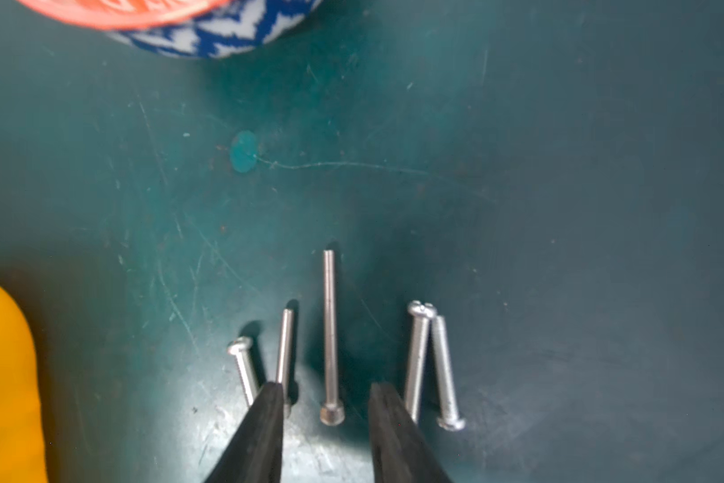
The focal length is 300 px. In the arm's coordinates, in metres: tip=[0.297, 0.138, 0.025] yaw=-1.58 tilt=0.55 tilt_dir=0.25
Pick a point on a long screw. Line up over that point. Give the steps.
Long screw: pixel (327, 337)
Where the gripper would land: (325, 384)
Gap right in the picture ≈ 0.001 m
Gap up in the picture ≈ 0.016 m
Picture right, in the arm's axes = (cos(yaw), sin(yaw)) = (cos(-1.58), sin(-1.58)) = (-0.009, -1.000)
Picture up, in the arm's axes = (-sin(yaw), cos(yaw)) = (1.000, -0.009)
Move = gap right × picture right + gap up × picture up = 0.001 × (-0.009, -1.000) + 0.016 × (1.000, -0.009) = (0.016, -0.001) m
Target = tip + move = (0.297, 0.138) + (0.016, -0.001) = (0.313, 0.137) m
Length of the move = √(0.016² + (-0.001)²) = 0.016 m
Already lined up (within 0.02 m)? 0.016 < 0.02, so yes
